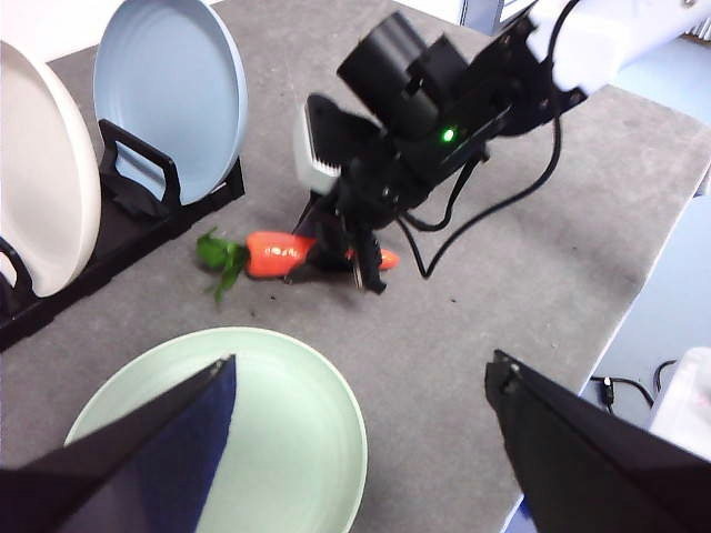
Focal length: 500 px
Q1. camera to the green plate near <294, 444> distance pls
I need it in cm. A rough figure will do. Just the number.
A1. 37

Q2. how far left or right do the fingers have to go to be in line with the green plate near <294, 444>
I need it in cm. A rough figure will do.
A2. 5 to the left

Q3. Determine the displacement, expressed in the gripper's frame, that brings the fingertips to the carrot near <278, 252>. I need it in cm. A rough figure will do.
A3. 8 to the left, 7 down, 31 forward

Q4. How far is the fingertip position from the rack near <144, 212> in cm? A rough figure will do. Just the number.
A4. 43

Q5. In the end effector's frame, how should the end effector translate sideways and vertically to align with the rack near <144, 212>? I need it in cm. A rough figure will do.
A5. 21 to the left, 5 down

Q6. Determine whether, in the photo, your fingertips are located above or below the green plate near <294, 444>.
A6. Above.

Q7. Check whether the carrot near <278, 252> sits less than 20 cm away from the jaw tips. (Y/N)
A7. N.

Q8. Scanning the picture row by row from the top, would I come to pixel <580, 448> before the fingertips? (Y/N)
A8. N.

